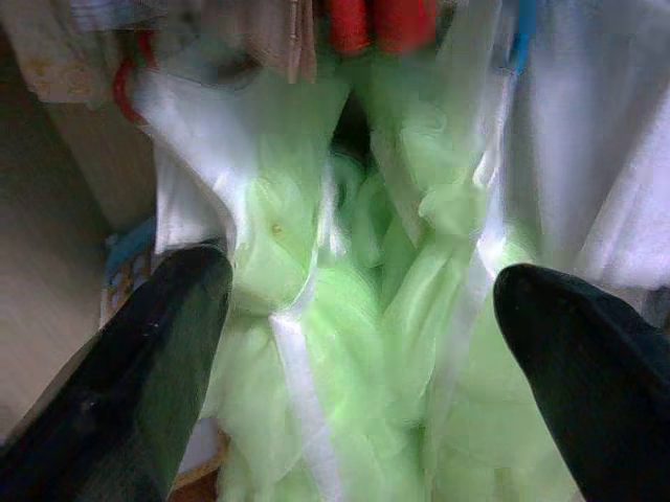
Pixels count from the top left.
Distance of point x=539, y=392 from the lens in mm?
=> That's 85 millimetres.
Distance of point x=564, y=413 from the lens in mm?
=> That's 76 millimetres.
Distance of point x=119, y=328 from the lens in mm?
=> That's 66 millimetres.
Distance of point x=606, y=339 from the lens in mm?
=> That's 67 millimetres.
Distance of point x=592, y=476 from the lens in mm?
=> That's 70 millimetres.
